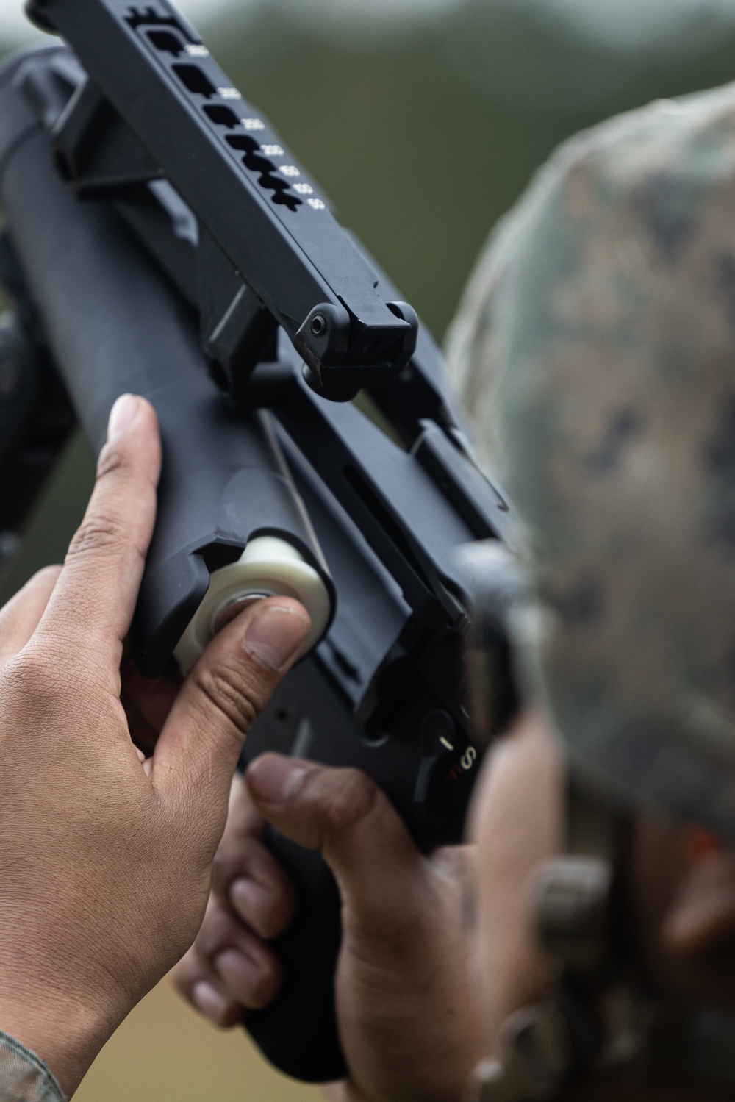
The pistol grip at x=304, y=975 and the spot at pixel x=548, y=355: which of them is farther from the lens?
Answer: the pistol grip at x=304, y=975
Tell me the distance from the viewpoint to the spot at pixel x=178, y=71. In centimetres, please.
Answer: 54.9 centimetres
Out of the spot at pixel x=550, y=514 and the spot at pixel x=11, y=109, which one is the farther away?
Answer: the spot at pixel x=11, y=109
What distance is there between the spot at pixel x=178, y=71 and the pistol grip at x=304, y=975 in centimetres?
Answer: 30.4 centimetres
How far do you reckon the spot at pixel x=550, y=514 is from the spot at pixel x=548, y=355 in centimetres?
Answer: 3.1 centimetres
